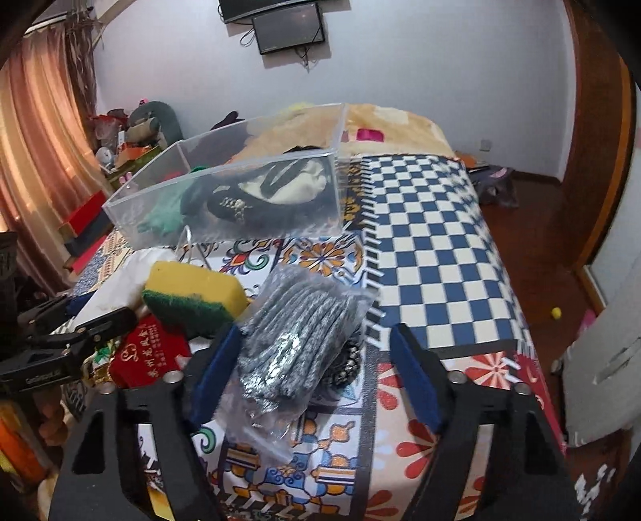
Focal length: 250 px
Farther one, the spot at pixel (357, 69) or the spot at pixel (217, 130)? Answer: spot at pixel (357, 69)
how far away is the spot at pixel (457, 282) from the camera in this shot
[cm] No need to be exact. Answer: 14
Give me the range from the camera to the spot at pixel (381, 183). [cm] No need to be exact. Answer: 24
